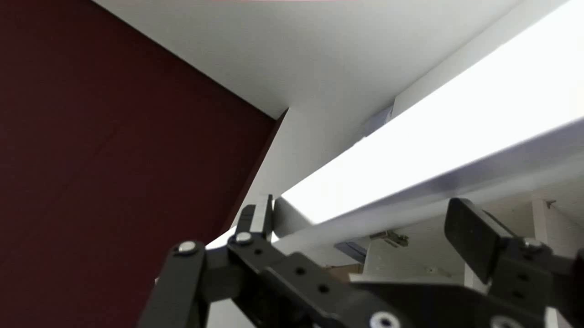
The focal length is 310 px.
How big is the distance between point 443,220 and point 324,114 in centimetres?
86.3

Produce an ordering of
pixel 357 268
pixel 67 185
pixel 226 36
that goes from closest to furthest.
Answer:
pixel 357 268 < pixel 67 185 < pixel 226 36

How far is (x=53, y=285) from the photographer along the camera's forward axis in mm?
1024

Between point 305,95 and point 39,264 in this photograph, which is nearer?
point 39,264

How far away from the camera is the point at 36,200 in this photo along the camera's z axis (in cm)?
108.6

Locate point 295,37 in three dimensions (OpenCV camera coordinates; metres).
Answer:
(0.034, -0.499, 1.229)

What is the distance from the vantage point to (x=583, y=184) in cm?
52.1

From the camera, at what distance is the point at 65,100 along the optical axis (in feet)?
4.065

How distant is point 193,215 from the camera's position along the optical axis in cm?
130.3

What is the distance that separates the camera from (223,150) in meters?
1.472

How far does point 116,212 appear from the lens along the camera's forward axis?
3.873 feet

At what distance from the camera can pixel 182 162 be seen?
136.4 cm

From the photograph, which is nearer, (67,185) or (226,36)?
(67,185)

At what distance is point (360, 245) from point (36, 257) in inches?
41.30

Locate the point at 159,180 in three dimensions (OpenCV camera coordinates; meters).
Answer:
(-0.530, 0.069, 1.294)

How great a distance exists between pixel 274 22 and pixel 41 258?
1.164 meters

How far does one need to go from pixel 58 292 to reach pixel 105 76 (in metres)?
0.862

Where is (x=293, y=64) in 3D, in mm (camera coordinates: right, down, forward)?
(25, -426, 1339)

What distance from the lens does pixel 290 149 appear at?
147.2 centimetres

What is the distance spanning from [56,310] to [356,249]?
97.2 cm

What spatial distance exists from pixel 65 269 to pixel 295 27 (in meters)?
1.184

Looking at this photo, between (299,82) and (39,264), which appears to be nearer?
(39,264)

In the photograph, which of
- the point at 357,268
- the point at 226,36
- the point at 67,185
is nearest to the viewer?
the point at 357,268
